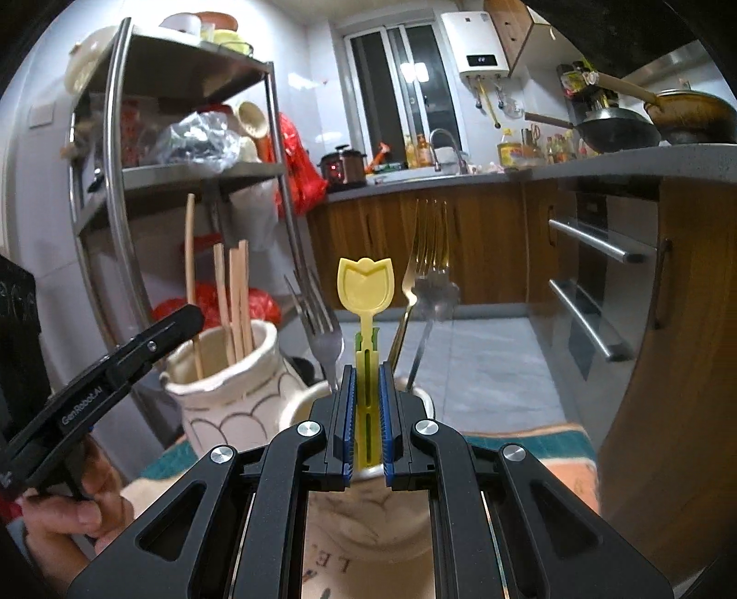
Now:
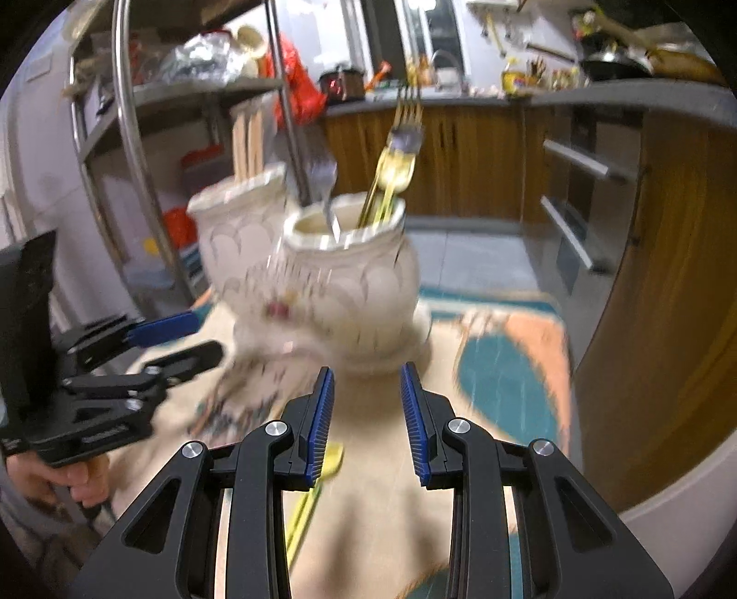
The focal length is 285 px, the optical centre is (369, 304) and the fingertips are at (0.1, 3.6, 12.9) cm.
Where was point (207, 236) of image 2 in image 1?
[188, 420]
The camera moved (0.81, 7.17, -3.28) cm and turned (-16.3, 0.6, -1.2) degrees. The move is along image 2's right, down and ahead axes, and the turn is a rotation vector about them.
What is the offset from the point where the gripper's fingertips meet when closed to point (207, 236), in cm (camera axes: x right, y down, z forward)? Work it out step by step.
Same point in image 1: (188, 420)
Lens distortion: too large to triangulate
Depth ≈ 17.2 cm
Right of the camera ≈ -11.3 cm
Down from the camera ≈ -4.8 cm
From the fingertips = (right, down, depth) - fingertips = (-11.3, -4.8, 17.2) - (0.1, 3.6, 12.9) = (-11.4, -8.4, 4.3) cm
Between the fingers? no
